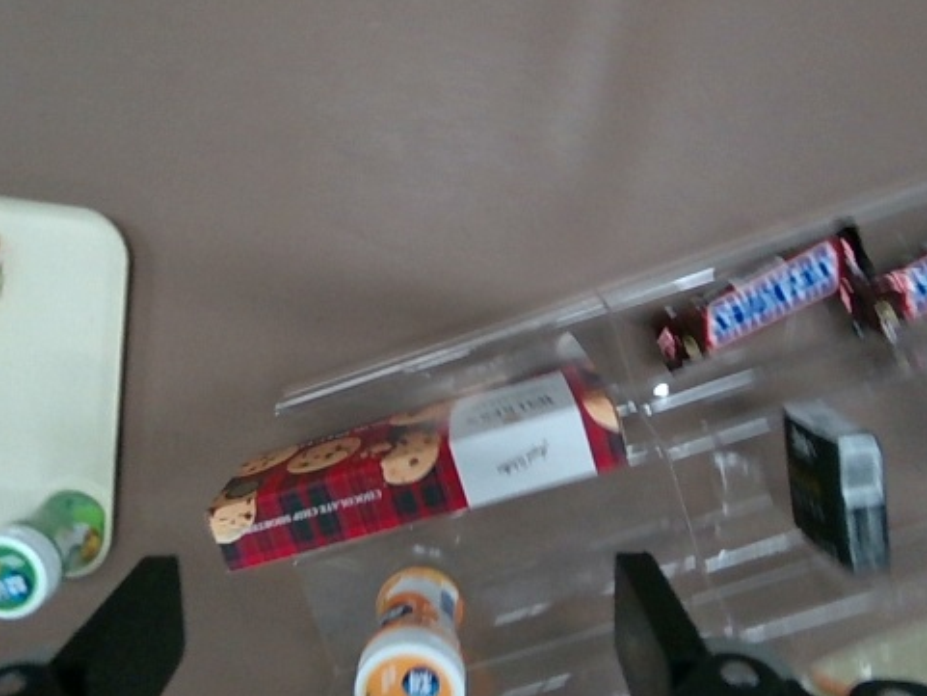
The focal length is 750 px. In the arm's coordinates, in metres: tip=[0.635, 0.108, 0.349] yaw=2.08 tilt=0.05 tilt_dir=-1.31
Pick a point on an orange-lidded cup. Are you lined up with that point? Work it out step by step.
Orange-lidded cup: at (409, 677)
Spot straight below the gripper: (467, 323)
Offset right in the picture ~ -0.025 m
Offset up in the picture ~ -0.155 m
Picture right, in the arm's axes = (cos(yaw), sin(yaw)) = (cos(2.08), sin(2.08)) = (-0.487, 0.873)
Picture up, in the arm's axes = (-sin(yaw), cos(yaw)) = (-0.873, -0.487)
Move = offset right * picture right + offset up * picture up = -0.025 * (-0.487, 0.873) + (-0.155) * (-0.873, -0.487) = (0.147, 0.054) m
Goal = tip + move = (0.635, 0.108) + (0.147, 0.054) = (0.782, 0.162) m
Length of the move = sqrt(0.147**2 + 0.054**2) = 0.157 m
Lined up (within 0.02 m)? 0.157 >= 0.02, so no
